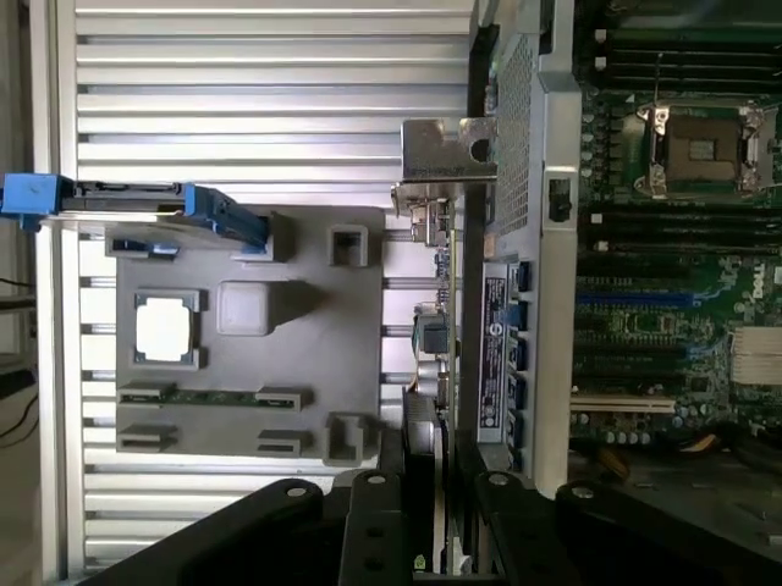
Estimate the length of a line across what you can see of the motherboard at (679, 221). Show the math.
Real span ≈ 31.5 cm
Endpoints: (675, 441), (683, 29)
Span in pixels = √((683 − 675)² + (441 − 29)²) = 412 px
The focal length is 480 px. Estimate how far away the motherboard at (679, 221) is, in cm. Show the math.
Depth = focal length × real span ÷ span in pixels = 480 × 31.5 ÷ 412 = 36.7 cm
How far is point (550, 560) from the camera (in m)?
0.074
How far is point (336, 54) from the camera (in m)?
0.390
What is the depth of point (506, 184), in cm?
29.7
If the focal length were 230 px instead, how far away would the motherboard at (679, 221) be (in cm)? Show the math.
Depth = focal length × real span ÷ span in pixels = 230 × 31.5 ÷ 412 = 17.6 cm
